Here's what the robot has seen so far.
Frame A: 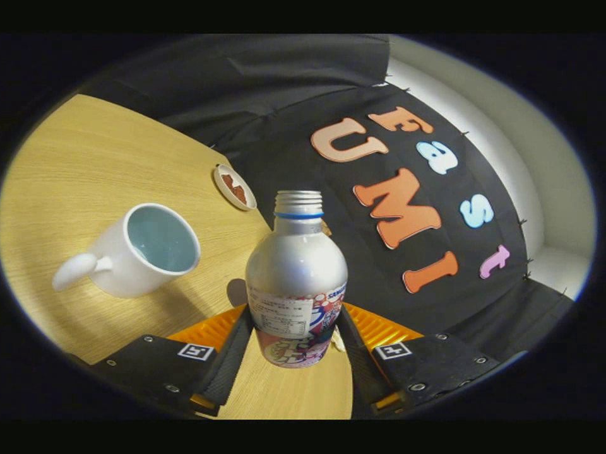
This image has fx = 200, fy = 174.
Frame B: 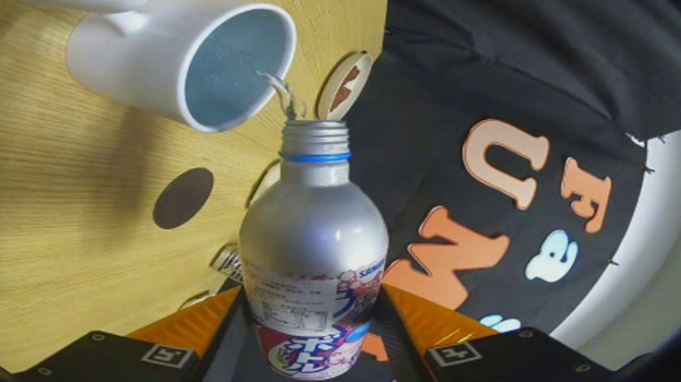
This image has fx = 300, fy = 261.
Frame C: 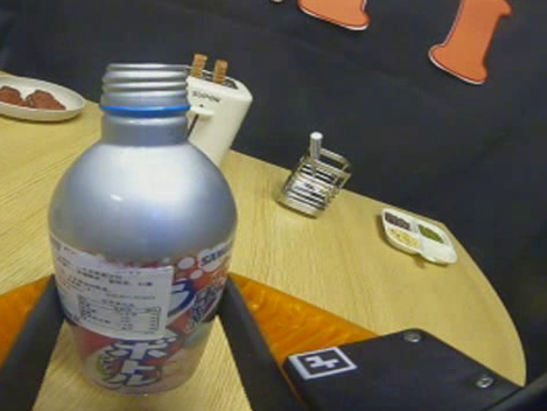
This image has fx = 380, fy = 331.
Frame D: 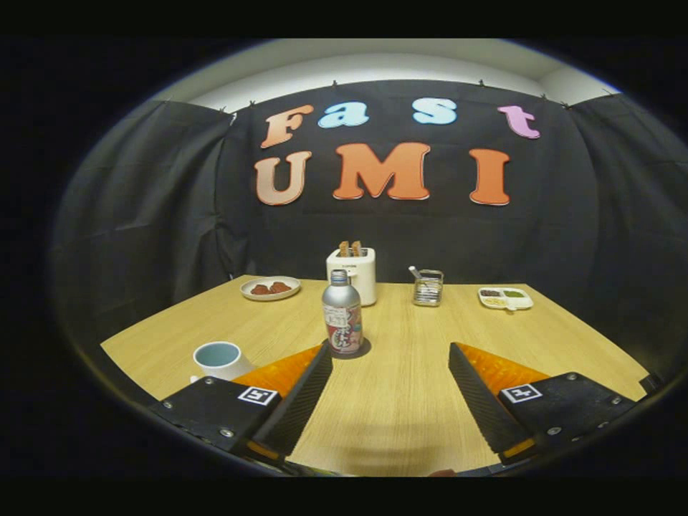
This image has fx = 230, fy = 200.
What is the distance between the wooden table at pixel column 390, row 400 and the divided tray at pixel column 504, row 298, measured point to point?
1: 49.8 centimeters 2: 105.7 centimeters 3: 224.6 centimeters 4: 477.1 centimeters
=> 1
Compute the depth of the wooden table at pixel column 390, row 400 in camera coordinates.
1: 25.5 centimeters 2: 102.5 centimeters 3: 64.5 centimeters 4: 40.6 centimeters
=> 1
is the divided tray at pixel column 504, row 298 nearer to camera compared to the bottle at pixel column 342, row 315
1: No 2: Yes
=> 1
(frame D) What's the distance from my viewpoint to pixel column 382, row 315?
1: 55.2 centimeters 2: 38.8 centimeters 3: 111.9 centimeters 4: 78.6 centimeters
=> 1
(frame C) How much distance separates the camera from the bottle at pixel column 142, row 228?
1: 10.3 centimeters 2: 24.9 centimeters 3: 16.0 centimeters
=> 1
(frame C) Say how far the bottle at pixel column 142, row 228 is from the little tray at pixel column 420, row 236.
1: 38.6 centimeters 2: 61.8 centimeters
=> 2
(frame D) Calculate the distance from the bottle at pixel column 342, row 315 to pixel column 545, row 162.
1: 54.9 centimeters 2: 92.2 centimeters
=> 2
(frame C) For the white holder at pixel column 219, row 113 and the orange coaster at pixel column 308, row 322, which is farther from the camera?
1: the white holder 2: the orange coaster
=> 1
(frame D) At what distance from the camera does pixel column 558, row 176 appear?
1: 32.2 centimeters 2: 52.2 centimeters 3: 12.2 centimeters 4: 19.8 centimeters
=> 2
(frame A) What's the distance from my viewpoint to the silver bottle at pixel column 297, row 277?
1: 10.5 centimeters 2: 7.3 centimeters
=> 1
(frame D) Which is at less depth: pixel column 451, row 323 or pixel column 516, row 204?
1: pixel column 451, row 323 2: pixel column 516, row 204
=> 1
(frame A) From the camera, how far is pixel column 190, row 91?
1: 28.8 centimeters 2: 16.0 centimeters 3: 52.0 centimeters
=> 3
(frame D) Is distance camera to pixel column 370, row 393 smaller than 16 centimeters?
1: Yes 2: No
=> 2
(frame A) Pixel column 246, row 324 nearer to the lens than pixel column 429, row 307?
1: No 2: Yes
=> 2
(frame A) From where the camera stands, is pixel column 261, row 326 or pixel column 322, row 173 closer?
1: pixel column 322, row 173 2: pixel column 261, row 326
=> 2
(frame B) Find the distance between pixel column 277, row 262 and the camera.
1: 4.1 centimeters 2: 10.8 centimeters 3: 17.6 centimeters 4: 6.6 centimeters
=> 2
